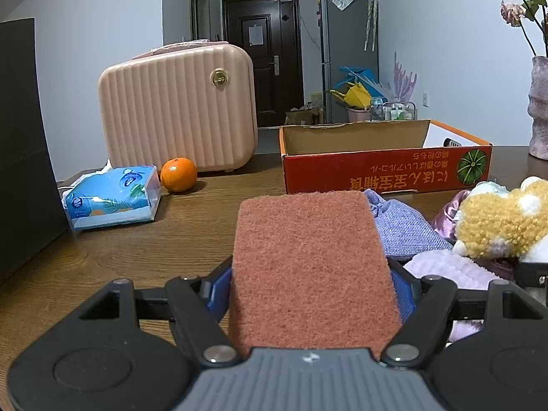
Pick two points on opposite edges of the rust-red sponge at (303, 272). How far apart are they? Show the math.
Physical size ≈ 6.6 cm
Edges: (231, 272), (390, 273)
Size in the image = √((390 − 231)² + (273 − 272)²) = 159 px
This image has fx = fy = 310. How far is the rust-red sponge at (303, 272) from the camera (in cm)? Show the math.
Distance = focal length × physical size ÷ size in the image = 310 × 6.6 ÷ 159 = 12.9 cm
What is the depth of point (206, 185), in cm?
51.6
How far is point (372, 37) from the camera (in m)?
2.794
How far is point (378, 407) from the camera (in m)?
0.044
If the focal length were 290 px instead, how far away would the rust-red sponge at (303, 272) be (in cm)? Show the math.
Distance = focal length × physical size ÷ size in the image = 290 × 6.6 ÷ 159 = 12.0 cm
